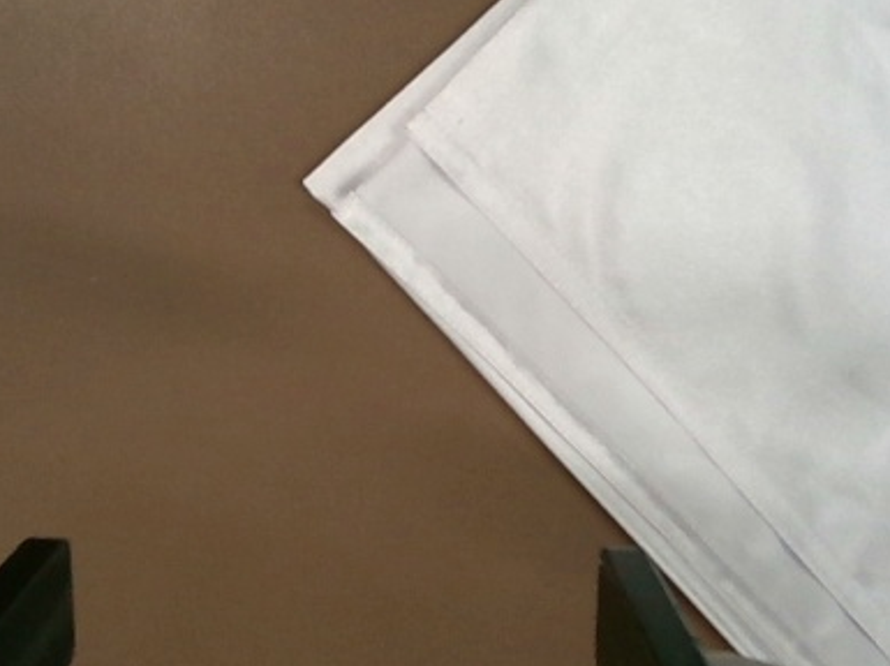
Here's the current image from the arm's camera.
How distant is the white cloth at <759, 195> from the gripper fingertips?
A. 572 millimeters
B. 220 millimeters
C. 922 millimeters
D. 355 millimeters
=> B
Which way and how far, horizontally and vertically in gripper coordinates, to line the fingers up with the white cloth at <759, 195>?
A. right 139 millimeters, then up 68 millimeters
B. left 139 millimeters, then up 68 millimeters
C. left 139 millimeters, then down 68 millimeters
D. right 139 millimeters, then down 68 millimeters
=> A
